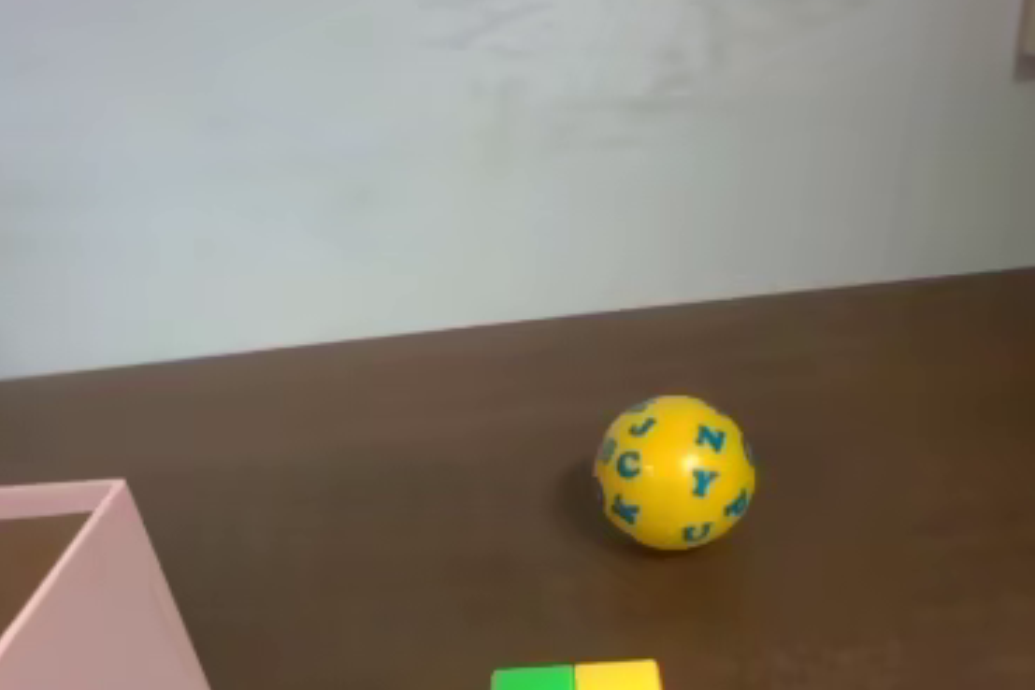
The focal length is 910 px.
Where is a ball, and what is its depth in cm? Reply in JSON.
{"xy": [674, 458], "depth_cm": 35.6}
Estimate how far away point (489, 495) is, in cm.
44.8
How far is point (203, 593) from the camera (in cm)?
39.9
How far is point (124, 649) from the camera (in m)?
0.276
